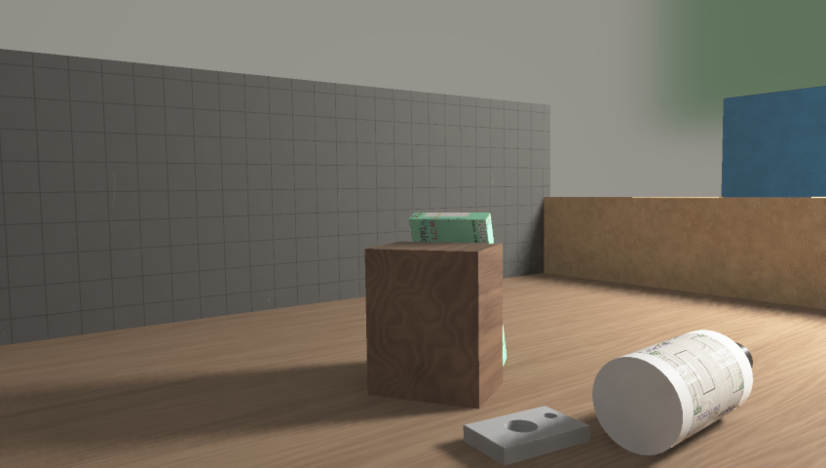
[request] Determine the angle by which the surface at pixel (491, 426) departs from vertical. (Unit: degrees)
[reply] 90
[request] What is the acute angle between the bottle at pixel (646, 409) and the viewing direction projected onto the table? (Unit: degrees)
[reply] 49
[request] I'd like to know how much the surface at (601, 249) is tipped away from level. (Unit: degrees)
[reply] 90
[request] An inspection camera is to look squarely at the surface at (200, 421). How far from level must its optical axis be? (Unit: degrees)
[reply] 90
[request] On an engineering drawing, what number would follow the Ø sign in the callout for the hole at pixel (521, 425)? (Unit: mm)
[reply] 24
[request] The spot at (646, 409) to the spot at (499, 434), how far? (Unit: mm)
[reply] 100
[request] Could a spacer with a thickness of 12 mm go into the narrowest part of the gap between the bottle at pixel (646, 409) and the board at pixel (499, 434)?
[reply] no
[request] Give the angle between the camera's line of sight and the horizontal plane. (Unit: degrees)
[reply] 4
